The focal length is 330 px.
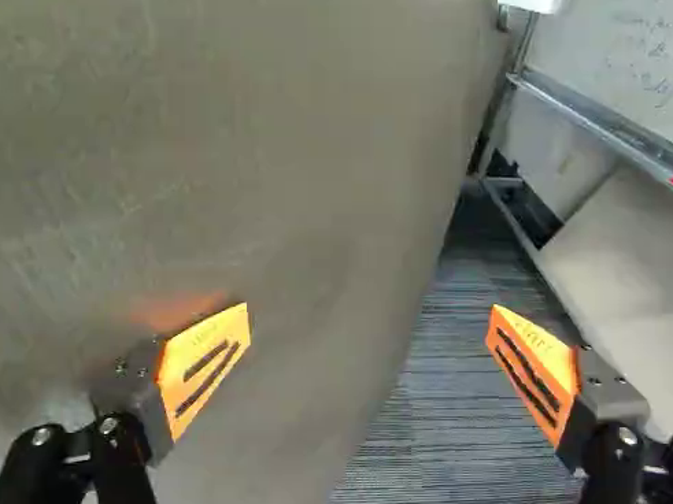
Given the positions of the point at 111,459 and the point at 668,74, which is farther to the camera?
the point at 668,74

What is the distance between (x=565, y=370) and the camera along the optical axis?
0.405ft

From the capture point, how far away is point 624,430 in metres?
0.100

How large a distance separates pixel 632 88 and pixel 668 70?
0.373 feet

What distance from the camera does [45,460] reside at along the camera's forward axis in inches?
3.95

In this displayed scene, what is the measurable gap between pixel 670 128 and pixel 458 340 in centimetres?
88.9

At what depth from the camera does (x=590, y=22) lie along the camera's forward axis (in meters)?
1.035

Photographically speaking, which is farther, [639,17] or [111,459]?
[639,17]

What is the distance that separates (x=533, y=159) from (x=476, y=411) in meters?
1.503

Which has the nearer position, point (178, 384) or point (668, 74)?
point (178, 384)

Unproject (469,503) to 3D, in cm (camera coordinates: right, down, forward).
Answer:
(34.4, 65.1, 84.1)

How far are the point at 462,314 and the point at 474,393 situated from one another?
320mm

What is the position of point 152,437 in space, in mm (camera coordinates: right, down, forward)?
(-63, 64, 119)

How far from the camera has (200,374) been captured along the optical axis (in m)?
0.151

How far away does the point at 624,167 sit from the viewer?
3.602ft

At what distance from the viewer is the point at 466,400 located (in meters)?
1.037

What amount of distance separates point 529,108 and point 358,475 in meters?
2.078

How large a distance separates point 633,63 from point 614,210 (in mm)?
511

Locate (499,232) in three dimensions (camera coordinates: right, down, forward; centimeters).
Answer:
(87.3, -10.4, 169.1)

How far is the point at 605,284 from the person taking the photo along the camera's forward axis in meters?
1.162

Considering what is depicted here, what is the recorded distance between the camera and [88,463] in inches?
4.17

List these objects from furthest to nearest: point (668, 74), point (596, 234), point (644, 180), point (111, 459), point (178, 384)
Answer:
1. point (596, 234)
2. point (644, 180)
3. point (668, 74)
4. point (178, 384)
5. point (111, 459)

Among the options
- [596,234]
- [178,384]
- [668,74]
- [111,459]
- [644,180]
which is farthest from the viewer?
[596,234]
